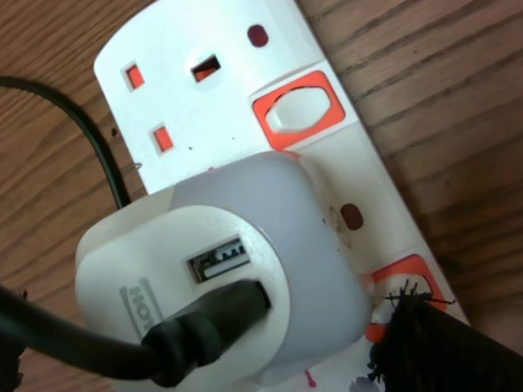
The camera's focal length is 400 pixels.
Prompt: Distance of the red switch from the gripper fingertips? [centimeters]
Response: 4.8 centimeters.

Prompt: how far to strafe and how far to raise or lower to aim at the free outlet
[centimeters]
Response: Left: 0.7 centimeters, up: 4.3 centimeters.

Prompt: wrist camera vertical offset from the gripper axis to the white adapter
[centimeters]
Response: Up: 2.1 centimeters.

